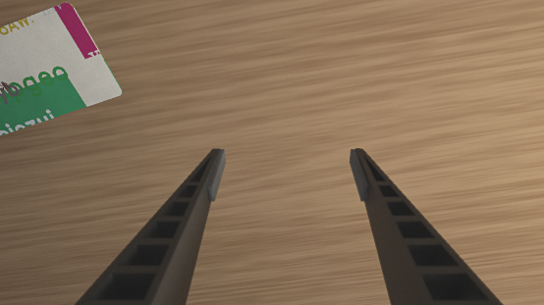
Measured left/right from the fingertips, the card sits 139 millimeters to the left.
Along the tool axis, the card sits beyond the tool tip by 62 millimeters.
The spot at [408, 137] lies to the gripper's right.
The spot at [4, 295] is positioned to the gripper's left.
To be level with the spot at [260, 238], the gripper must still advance 60 millimeters.
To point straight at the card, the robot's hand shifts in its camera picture up.
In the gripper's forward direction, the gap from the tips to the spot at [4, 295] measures 56 millimeters.
